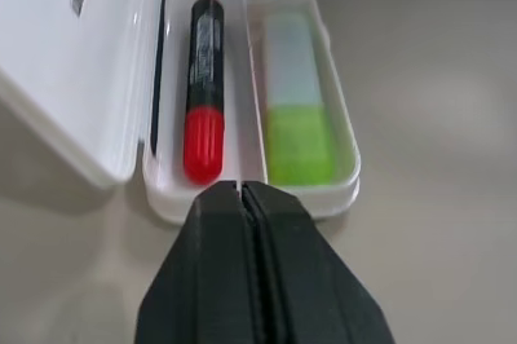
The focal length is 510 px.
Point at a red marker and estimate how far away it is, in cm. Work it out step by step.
Location: (206, 87)
Endpoints: (186, 90), (222, 90)
Span in pixels = 222 - 186 = 36 px
Real span ≈ 1.6 cm
Depth = focal length * real span / span in pixels = 510 * 1.6 / 36 = 22.7 cm
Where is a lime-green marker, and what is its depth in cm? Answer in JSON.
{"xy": [292, 101], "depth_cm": 21.4}
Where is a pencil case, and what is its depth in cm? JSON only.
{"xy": [49, 35], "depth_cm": 17.3}
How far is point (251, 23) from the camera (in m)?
0.268
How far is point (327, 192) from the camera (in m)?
0.187
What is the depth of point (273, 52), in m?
0.242
